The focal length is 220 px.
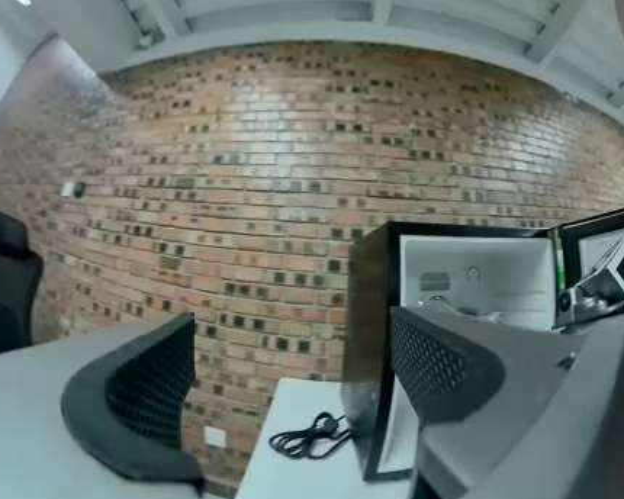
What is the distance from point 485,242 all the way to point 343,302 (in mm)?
552

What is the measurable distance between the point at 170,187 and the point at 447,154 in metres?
1.328

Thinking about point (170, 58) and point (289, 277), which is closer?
point (289, 277)

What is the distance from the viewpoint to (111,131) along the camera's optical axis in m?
0.937

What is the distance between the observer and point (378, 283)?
0.394m

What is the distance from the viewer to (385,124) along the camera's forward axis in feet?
2.958

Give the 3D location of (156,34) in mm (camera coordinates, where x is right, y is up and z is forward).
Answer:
(-1289, 1707, 987)

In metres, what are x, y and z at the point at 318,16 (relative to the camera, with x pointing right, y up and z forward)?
(0.085, 1.760, 1.100)

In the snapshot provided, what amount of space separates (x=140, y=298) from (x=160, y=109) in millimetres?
1053

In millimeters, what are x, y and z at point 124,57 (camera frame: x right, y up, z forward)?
(-1540, 1483, 969)

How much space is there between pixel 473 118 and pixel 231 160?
4.238 feet

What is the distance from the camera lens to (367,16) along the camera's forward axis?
3.545 feet

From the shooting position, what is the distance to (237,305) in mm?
839

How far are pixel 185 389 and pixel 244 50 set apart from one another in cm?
161.6

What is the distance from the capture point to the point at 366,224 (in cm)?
85.7

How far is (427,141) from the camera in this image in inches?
35.00

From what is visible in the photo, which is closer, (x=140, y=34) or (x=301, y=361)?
(x=301, y=361)

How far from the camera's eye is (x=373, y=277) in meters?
0.420

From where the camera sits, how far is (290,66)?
952mm

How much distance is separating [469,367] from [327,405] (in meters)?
0.738
